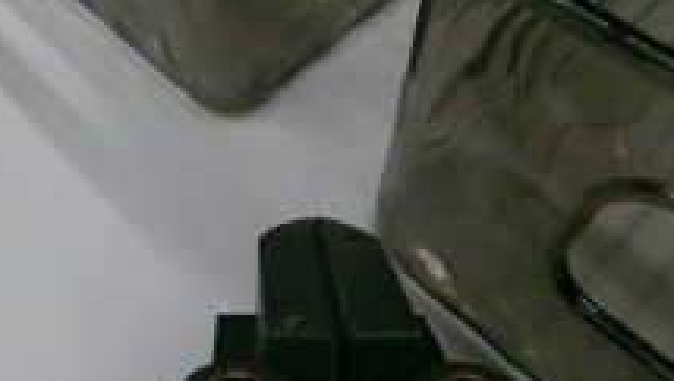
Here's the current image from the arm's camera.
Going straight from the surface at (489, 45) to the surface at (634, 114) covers 18 mm.
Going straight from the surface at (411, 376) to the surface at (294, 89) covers 101 mm.
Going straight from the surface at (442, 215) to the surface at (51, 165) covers 87 mm.
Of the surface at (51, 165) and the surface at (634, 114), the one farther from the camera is the surface at (51, 165).
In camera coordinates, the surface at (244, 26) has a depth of 137 mm.
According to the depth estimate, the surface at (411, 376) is 73 mm from the camera.
